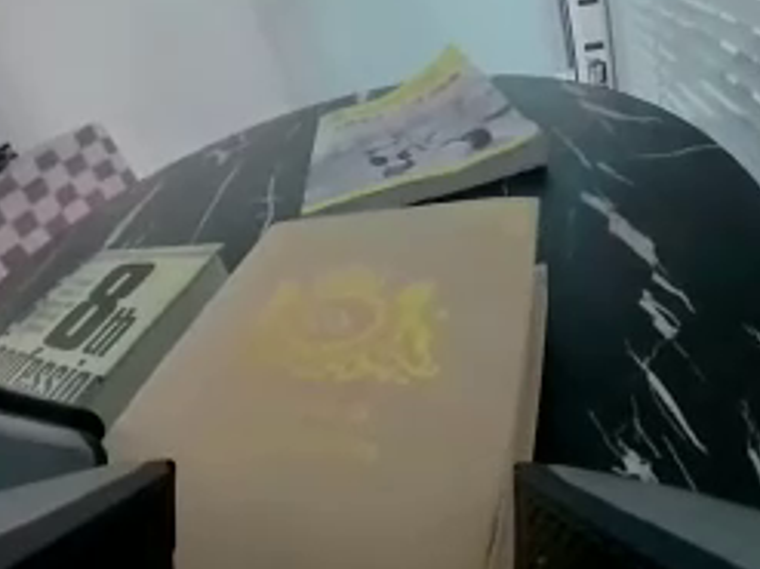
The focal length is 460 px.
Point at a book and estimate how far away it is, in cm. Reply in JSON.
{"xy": [444, 133], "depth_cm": 37.6}
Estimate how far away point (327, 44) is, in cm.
160.5
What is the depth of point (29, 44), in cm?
202.4
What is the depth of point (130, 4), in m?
1.75
